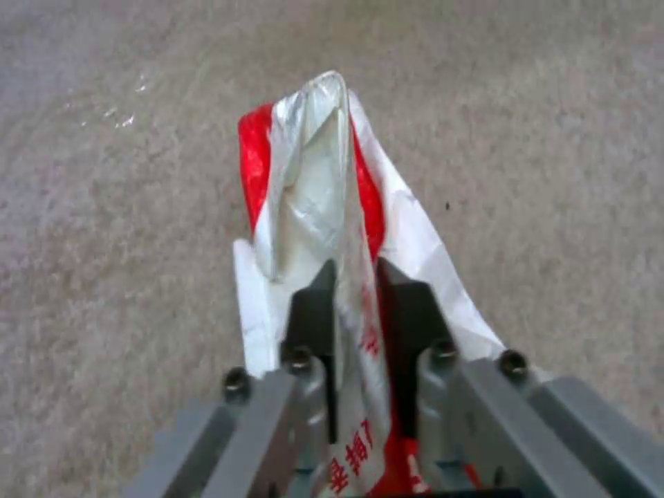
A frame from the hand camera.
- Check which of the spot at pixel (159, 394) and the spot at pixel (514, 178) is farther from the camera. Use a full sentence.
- As for the spot at pixel (159, 394) and the spot at pixel (514, 178), the farther away is the spot at pixel (514, 178).
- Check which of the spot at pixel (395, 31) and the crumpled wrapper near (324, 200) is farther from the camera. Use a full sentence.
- As for the spot at pixel (395, 31) and the crumpled wrapper near (324, 200), the farther away is the spot at pixel (395, 31).
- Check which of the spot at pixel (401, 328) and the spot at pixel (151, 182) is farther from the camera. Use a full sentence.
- As for the spot at pixel (401, 328) and the spot at pixel (151, 182), the farther away is the spot at pixel (151, 182).
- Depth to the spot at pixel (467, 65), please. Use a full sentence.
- The depth of the spot at pixel (467, 65) is 191 mm.
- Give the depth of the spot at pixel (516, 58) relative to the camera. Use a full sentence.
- The depth of the spot at pixel (516, 58) is 193 mm.
